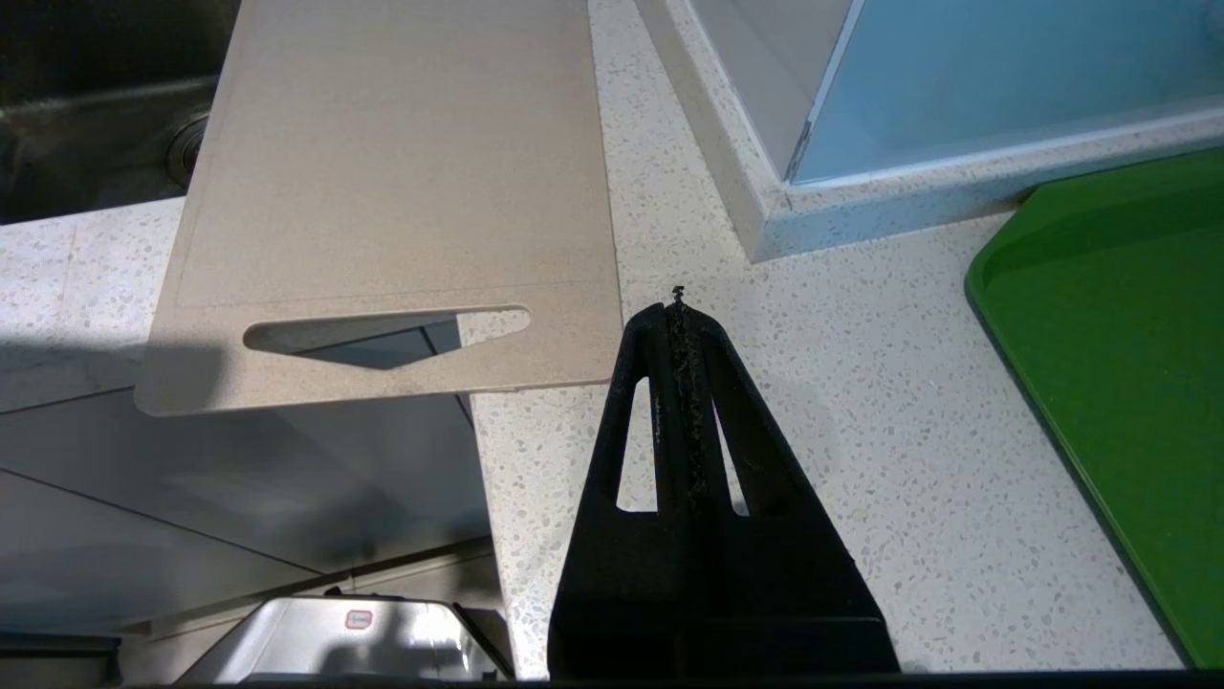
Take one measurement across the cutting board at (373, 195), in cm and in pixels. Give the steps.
Physical span ≈ 25.2 cm
Edges: (184, 209), (607, 178)
Span in the image = √((607 - 184)² + (209 - 178)²) = 424 px
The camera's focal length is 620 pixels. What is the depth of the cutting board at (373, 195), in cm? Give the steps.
Depth = focal length · physical span / span in the image = 620 · 25.2 / 424 = 36.8 cm
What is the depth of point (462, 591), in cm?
104.5
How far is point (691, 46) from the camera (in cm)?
39.0
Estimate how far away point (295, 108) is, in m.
0.408
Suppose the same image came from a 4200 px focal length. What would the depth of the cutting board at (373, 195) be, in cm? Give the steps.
Depth = focal length · physical span / span in the image = 4200 · 25.2 / 424 = 249.6 cm
